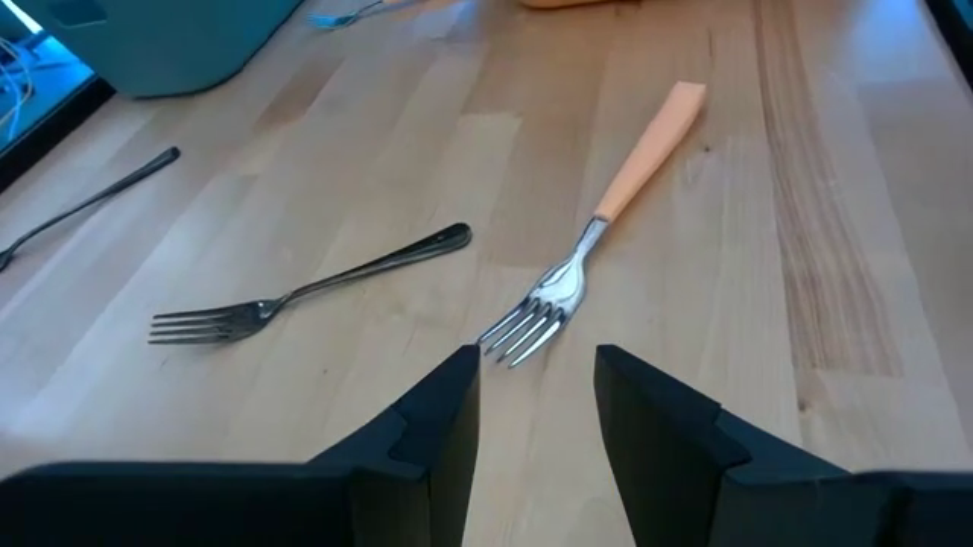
- How should the gripper move sideways to get away from the orange-handled fork at (645,158): to the left or to the right?
- Left
- Pretend the robot grabs the orange-handled fork at (645,158) and brings it to the all-metal fork at (244,321). Does the gripper carry it left or right in the frame?
- Left
- If the gripper moves 0.08 m straight forward, do its fingertips overshoot the position level with the orange-handled fork at (645,158)?
- Nope
- Gripper should avoid the orange-handled fork at (645,158). Up or down in the image?
- Down
